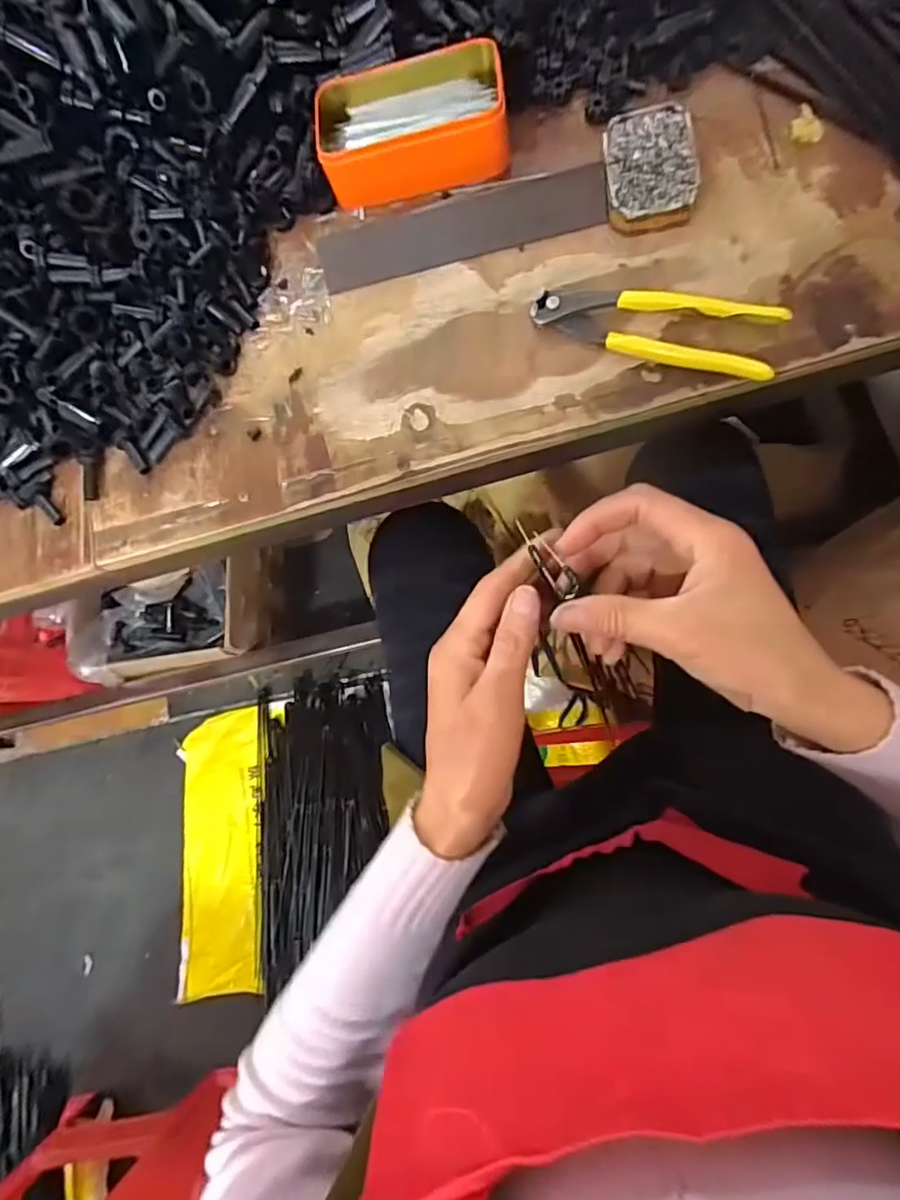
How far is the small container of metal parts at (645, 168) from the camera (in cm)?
41.9
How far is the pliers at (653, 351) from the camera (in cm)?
39.9
